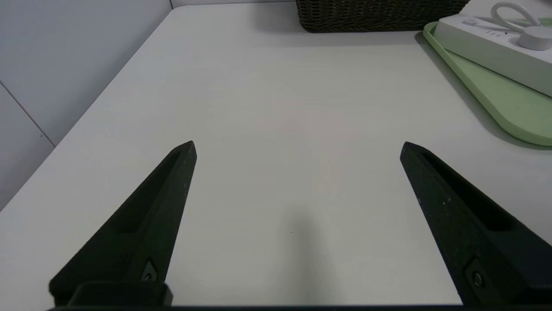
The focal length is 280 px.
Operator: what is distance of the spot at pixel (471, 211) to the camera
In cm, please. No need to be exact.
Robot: 8
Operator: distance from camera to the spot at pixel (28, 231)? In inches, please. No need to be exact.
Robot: 8
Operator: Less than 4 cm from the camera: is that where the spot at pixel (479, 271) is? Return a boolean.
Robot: false
